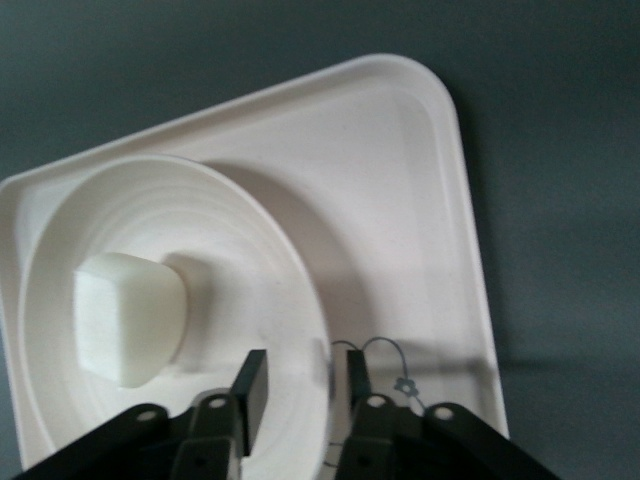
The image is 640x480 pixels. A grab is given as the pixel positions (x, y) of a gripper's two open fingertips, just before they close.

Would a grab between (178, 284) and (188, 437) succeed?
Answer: No

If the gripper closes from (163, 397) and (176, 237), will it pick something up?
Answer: Yes

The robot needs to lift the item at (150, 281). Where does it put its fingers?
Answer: [[145, 237], [154, 387]]

